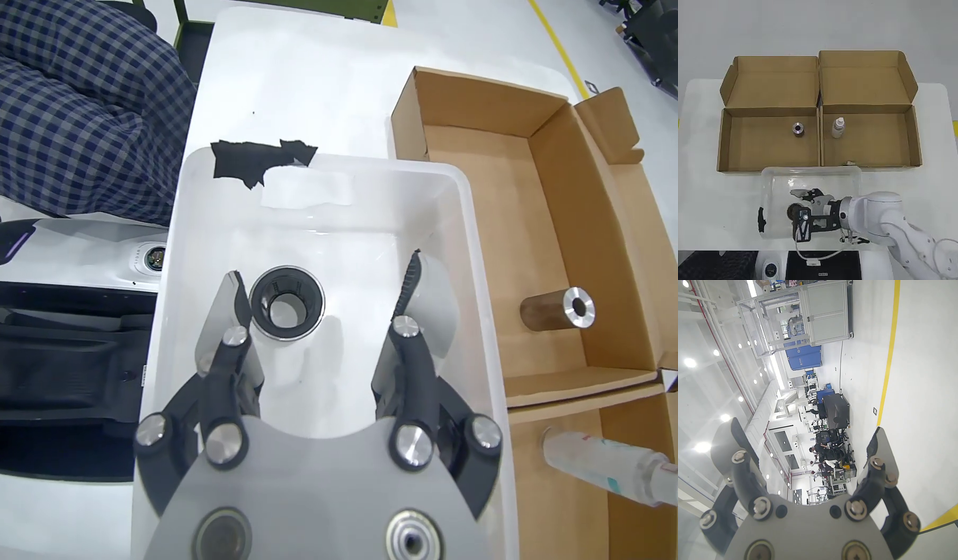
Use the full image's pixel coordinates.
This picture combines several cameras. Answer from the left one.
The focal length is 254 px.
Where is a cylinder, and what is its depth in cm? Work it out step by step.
Pixel: (562, 313)
Opposite edges: (556, 290), (558, 330)
Size in the image = √((558 - 556)² + (330 - 290)²) = 40 px
Physical size ≈ 3.8 cm
Distance from the camera = focal length · physical size / size in the image = 254 · 3.8 / 40 = 24.1 cm
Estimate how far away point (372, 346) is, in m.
0.24
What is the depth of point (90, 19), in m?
0.33
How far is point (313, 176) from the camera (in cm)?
18.4
